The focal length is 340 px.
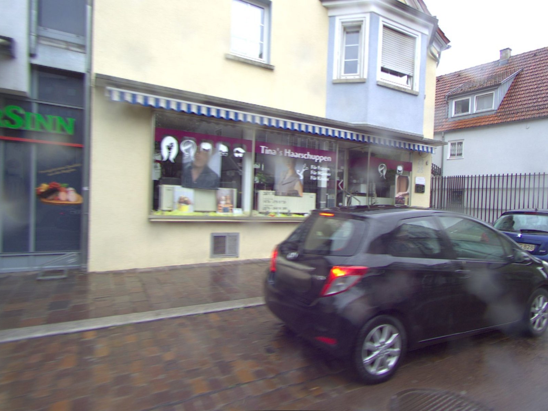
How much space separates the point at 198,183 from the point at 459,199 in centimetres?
1755

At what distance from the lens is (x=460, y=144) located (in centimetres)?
1964

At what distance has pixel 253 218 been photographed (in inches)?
306

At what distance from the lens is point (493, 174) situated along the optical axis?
59.5ft

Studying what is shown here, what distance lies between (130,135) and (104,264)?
241 centimetres

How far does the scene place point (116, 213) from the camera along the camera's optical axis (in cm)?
657

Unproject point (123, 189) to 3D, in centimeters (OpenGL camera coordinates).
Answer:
(-289, 29, -663)

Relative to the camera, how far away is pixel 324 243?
3736 mm

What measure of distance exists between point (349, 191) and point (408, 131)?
7.93 feet

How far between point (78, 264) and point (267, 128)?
188 inches

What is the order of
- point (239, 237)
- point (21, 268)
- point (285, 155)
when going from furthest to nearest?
point (285, 155), point (239, 237), point (21, 268)

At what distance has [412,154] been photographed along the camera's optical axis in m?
10.4

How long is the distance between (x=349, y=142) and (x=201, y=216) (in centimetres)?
475

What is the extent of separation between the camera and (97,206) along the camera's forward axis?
6409 mm

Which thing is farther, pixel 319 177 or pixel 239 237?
pixel 319 177

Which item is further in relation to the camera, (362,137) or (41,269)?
(362,137)

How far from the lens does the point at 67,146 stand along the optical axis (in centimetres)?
649

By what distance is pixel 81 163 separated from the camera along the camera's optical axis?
6313 mm

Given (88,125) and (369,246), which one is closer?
(369,246)

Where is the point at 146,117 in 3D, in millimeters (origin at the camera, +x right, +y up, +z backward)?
(-2485, 1647, -6741)

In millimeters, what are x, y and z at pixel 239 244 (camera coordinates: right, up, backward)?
(-785, -863, -7789)

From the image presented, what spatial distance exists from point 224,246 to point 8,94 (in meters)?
4.66

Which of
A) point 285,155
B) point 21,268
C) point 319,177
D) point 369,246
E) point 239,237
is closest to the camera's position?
point 369,246
